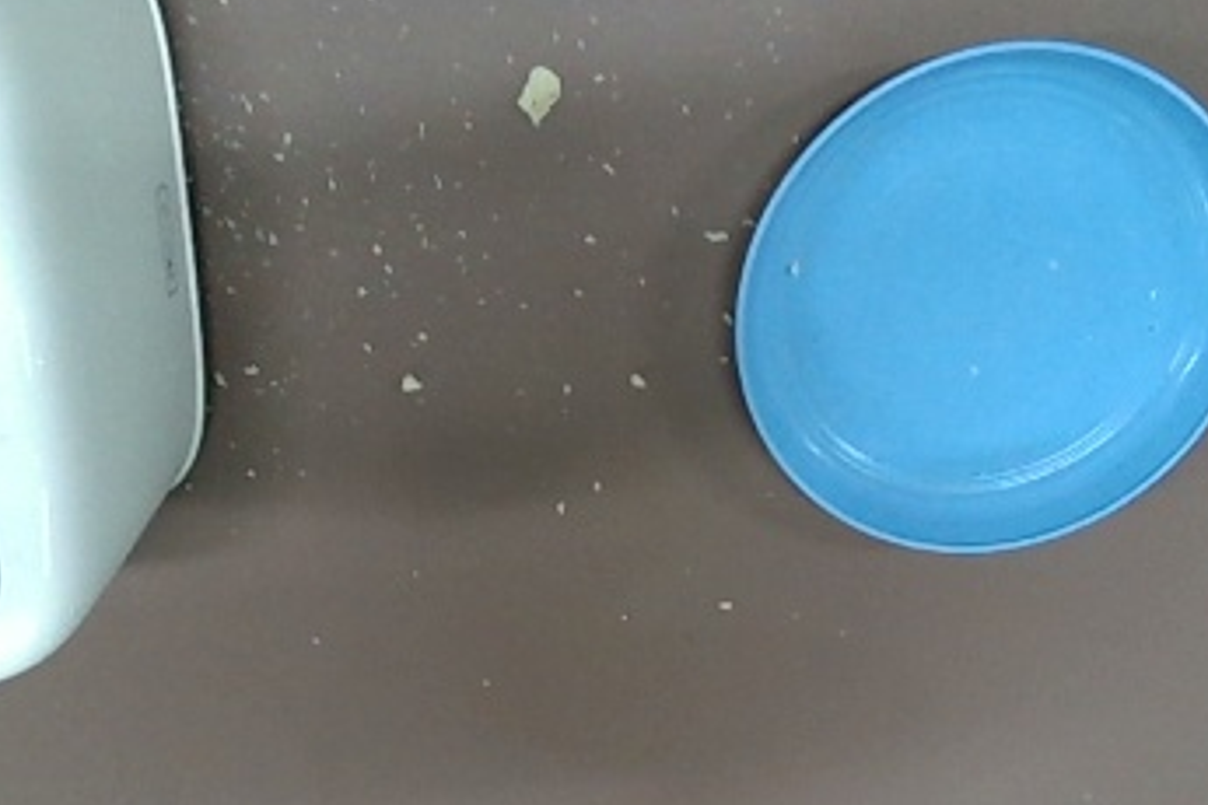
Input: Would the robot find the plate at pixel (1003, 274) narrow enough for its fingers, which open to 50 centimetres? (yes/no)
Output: Yes.
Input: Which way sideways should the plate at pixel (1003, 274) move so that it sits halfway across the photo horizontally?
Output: Left.
